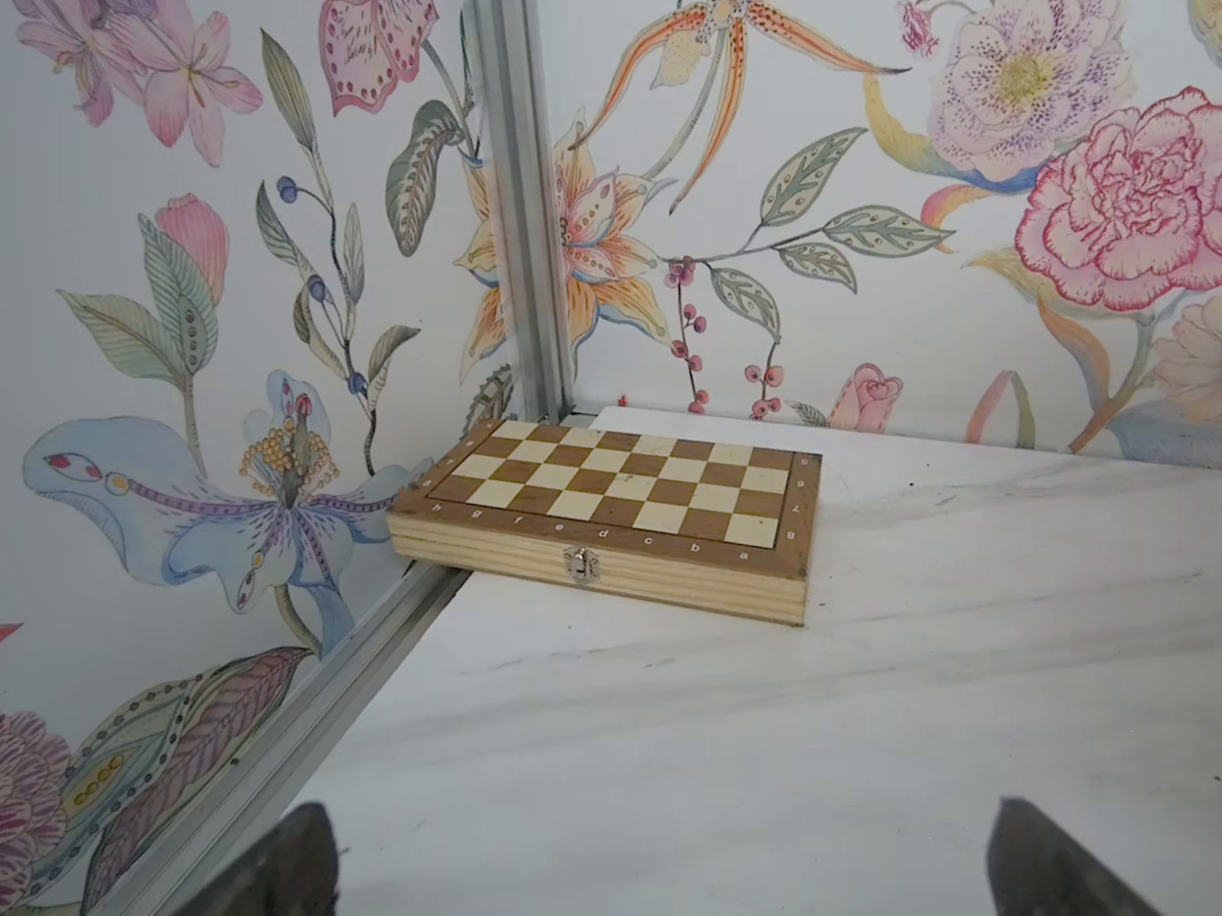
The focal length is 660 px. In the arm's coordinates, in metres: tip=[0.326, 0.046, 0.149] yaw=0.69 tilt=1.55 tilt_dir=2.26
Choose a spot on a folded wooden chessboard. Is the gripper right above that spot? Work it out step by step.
Folded wooden chessboard: at (620, 505)
Spot straight below the gripper: below the image
Error right in the image: about -0.028 m
Error up in the image: about 0.268 m
Image right, in the arm's axes = (cos(yaw), sin(yaw)) = (cos(0.69), sin(0.69)) = (0.771, 0.637)
Image up, in the arm's axes = (-sin(yaw), cos(yaw)) = (-0.637, 0.771)
Move = error right * image right + error up * image up = -0.028 * (0.771, 0.637) + 0.268 * (-0.637, 0.771) = (-0.192, 0.189) m
Goal = tip + move = (0.326, 0.046) + (-0.192, 0.189) = (0.134, 0.235) m
Length of the move = sqrt((-0.192)^2 + 0.189^2) = 0.269 m
Lined up (within 0.02 m)? 0.269 >= 0.02, so no
